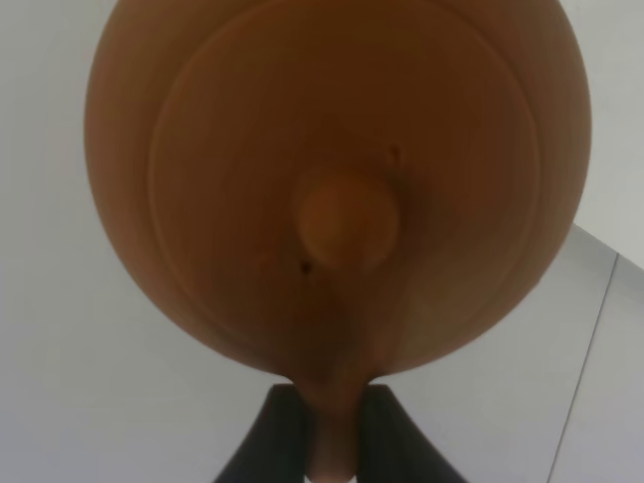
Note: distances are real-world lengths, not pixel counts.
Work out how far the spot at x=622, y=183 is from the spot at x=22, y=443. -> 30.2 cm.
Please estimate how far the spot at x=466, y=466 lies from the spot at x=577, y=292. -> 11.0 cm.
From the camera's point of view, is the spot at x=466, y=466 or the spot at x=13, y=283 farther away? -> The spot at x=466, y=466.
Is the spot at x=622, y=183 more remote from the camera than the spot at x=577, y=292? Write 1 for yes and 0 for no. -> 0
From this vantage point, how far off is the spot at x=585, y=414? -> 34.1 cm.
What's the range from the camera to the spot at x=81, y=300? -> 29.1 cm.
Depth reading at the spot at x=22, y=443? -> 30.3 cm.
So how far is the spot at x=585, y=414 from the spot at x=13, y=283? -> 29.7 cm.
